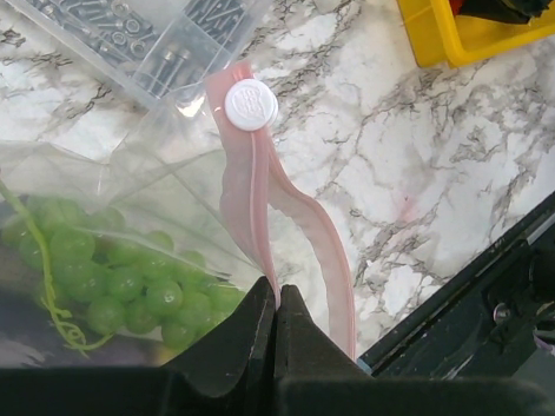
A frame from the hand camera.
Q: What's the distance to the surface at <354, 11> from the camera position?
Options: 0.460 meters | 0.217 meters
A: 0.460 meters
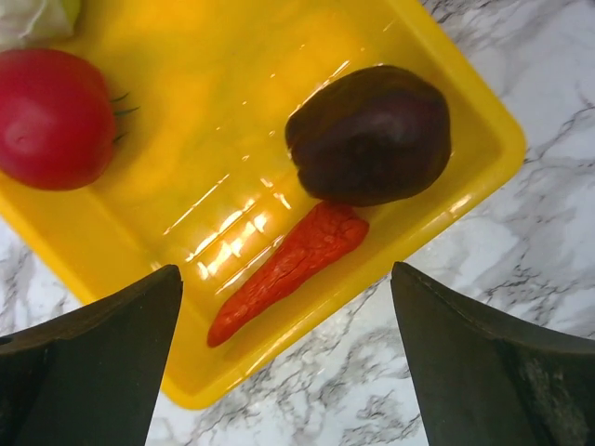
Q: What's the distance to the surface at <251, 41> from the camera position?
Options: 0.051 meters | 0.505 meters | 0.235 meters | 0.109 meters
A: 0.235 meters
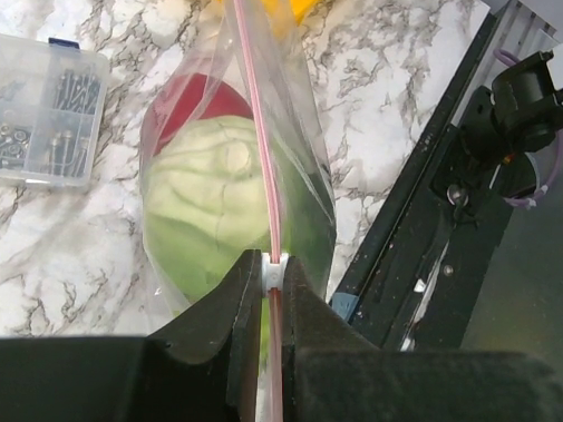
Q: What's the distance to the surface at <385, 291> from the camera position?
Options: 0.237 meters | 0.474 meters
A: 0.474 meters
